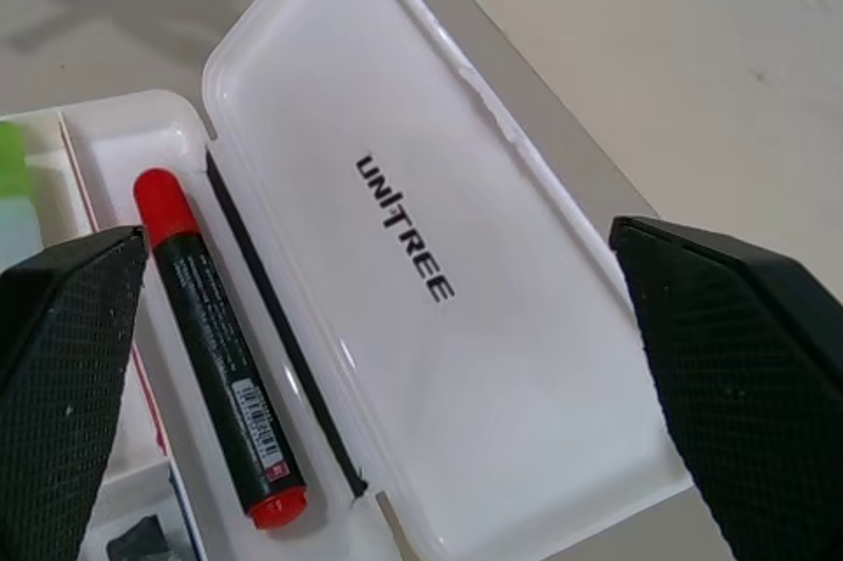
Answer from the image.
Width of the red marker please. Report lengths in centimeters.
Best guess: 1.7 centimetres.
